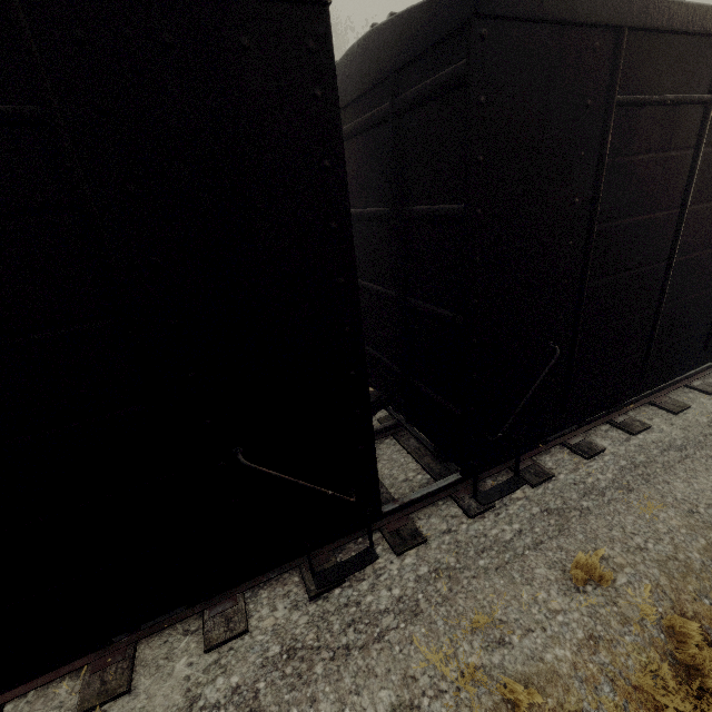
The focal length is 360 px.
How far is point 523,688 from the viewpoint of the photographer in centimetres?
289

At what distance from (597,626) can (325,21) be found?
517 centimetres

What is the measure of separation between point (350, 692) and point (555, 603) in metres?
2.14

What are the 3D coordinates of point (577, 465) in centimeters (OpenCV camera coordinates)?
(312, 154, 500)

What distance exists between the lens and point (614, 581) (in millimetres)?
3697

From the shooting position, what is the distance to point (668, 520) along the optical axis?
4258mm

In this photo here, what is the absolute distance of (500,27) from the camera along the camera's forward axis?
2.18 m

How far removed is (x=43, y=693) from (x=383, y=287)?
5.02m

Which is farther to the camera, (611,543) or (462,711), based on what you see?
(611,543)

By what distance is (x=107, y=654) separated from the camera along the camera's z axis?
3375mm

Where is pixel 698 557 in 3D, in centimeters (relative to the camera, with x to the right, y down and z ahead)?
(373, 220, 388)

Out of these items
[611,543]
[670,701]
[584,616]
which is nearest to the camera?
[670,701]

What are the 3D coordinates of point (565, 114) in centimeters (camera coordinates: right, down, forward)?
(152, -176, 259)

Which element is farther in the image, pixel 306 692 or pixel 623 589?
pixel 623 589

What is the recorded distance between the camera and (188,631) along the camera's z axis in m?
3.54

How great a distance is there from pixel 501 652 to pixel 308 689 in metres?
1.76

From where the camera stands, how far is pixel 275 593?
12.5ft

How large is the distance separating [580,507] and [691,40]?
4.73m

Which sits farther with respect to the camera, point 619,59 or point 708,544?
point 708,544

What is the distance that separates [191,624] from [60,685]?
1123 mm

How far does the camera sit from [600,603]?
349cm

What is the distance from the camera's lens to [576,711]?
297cm

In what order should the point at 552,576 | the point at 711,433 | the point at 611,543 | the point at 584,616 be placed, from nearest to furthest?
the point at 584,616
the point at 552,576
the point at 611,543
the point at 711,433
